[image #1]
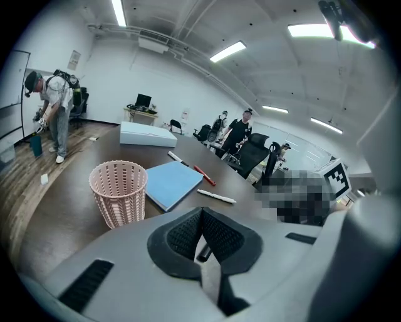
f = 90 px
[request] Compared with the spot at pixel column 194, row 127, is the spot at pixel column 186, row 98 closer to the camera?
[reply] yes
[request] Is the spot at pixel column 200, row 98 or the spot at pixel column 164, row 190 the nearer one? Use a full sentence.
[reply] Comparing the spot at pixel column 200, row 98 with the spot at pixel column 164, row 190, the nearer to the camera is the spot at pixel column 164, row 190.
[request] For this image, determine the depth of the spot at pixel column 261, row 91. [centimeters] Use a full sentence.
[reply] The spot at pixel column 261, row 91 has a depth from the camera of 361 cm.
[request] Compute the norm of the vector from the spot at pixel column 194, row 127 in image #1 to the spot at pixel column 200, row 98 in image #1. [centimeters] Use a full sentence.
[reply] A string stretched from the spot at pixel column 194, row 127 in image #1 to the spot at pixel column 200, row 98 in image #1 would measure 124 cm.
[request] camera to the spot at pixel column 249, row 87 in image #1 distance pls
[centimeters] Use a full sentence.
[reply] The camera depth at the spot at pixel column 249, row 87 in image #1 is 381 cm.
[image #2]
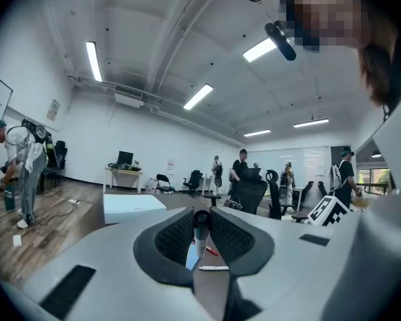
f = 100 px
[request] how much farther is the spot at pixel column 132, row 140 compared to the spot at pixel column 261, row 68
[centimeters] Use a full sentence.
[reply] Relative to the camera, the spot at pixel column 132, row 140 is deeper than the spot at pixel column 261, row 68 by 125 cm.
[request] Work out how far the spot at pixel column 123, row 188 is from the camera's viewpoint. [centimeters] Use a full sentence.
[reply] From the viewpoint of this photo, the spot at pixel column 123, row 188 is 286 cm away.
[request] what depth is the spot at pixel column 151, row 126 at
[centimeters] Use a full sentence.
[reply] The distance between the lens and the spot at pixel column 151, row 126 is 359 cm.
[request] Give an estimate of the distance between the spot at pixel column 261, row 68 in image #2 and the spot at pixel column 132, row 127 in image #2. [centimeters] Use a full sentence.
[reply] The Euclidean distance from the spot at pixel column 261, row 68 in image #2 to the spot at pixel column 132, row 127 in image #2 measures 442 cm.
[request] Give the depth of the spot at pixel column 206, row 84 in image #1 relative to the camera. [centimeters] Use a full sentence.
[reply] The photo places the spot at pixel column 206, row 84 in image #1 at a depth of 330 cm.
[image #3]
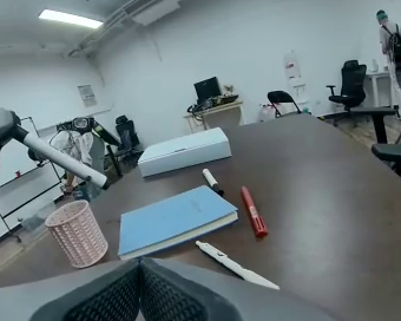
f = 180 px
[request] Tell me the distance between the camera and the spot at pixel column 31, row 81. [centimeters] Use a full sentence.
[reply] The range from the camera to the spot at pixel column 31, row 81 is 230 cm.
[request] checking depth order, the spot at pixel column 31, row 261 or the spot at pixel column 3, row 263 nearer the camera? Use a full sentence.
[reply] The nearer to the camera, of the spot at pixel column 31, row 261 and the spot at pixel column 3, row 263, is the spot at pixel column 31, row 261.
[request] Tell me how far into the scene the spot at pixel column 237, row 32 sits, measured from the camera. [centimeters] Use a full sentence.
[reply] The spot at pixel column 237, row 32 lies at roughly 319 cm from the camera.
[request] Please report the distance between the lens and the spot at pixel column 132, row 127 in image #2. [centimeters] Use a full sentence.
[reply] From the lens, the spot at pixel column 132, row 127 in image #2 is about 321 cm away.
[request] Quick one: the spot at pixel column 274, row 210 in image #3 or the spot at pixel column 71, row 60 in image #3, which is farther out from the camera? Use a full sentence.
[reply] Seen from the camera, of the spot at pixel column 71, row 60 in image #3 and the spot at pixel column 274, row 210 in image #3 the further one is the spot at pixel column 71, row 60 in image #3.
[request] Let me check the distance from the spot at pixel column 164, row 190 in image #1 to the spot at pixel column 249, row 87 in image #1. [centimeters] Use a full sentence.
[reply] The straight-line distance between the spot at pixel column 164, row 190 in image #1 and the spot at pixel column 249, row 87 in image #1 is 581 cm.
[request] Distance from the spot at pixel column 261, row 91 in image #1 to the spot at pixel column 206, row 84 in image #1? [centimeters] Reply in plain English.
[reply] Straight-line distance, the spot at pixel column 206, row 84 in image #1 to the spot at pixel column 261, row 91 in image #1: 278 cm.
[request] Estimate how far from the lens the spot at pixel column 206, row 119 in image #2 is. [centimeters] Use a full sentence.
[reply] The camera's distance to the spot at pixel column 206, row 119 in image #2 comes out to 454 cm.
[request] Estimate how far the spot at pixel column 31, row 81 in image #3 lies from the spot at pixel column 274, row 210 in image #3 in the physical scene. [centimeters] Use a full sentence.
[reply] Measured point to point, the spot at pixel column 274, row 210 in image #3 and the spot at pixel column 31, row 81 in image #3 are 422 cm apart.
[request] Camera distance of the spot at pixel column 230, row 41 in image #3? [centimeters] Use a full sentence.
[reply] The spot at pixel column 230, row 41 in image #3 is at a depth of 328 cm.
